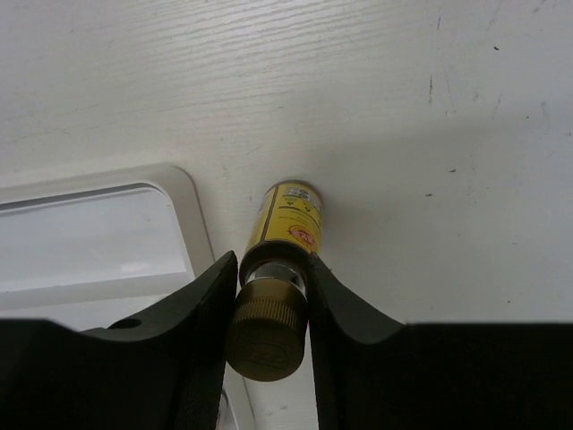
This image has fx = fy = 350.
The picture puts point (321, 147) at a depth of 24 centimetres.
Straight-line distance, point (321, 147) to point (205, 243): 11 centimetres.
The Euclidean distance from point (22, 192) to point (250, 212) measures 17 centimetres.
